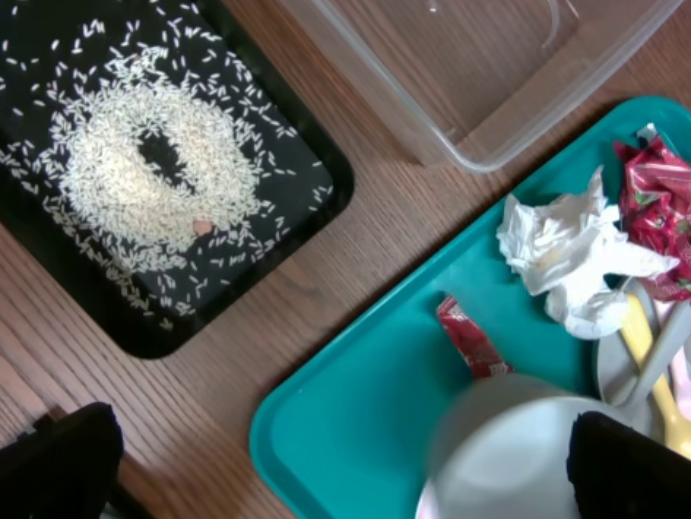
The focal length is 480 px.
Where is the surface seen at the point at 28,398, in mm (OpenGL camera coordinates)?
(-226, -99, -334)

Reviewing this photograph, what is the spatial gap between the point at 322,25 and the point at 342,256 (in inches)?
6.22

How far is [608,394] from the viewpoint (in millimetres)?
364

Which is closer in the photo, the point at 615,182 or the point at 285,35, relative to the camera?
the point at 285,35

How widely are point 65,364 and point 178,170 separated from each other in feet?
0.53

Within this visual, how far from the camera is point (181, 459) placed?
13.77 inches

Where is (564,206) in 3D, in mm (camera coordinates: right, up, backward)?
(143, 34, -309)

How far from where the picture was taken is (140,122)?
0.32 m

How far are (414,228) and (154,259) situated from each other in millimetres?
186

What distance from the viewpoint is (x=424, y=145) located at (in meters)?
0.33

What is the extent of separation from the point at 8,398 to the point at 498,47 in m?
0.43

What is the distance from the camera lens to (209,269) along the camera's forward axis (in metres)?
0.34

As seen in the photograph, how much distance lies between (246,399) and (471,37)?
31.0 cm

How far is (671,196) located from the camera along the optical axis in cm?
32.9

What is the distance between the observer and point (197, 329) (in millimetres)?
333

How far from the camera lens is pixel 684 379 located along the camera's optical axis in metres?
0.36

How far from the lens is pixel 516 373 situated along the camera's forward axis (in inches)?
14.04

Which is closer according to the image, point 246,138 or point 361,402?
point 246,138

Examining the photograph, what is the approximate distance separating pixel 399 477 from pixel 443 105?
281 mm

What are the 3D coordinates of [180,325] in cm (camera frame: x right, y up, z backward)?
(-11.8, -4.7, -33.8)

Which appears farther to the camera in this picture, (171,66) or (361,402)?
(361,402)
